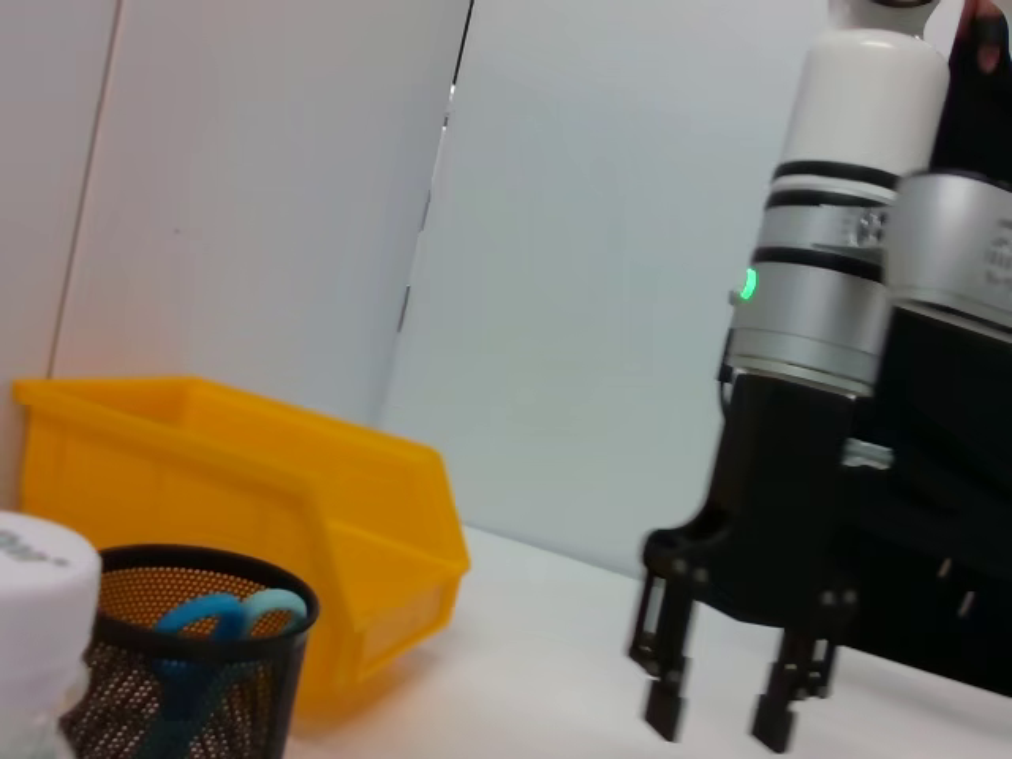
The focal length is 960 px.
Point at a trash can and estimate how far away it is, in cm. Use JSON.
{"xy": [239, 492], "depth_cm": 45.7}
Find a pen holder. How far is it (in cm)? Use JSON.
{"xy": [176, 663], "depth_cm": 28.9}
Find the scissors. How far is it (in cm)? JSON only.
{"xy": [222, 622], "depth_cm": 30.0}
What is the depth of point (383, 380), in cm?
90.4
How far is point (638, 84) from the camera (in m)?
0.828
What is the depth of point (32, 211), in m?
0.482
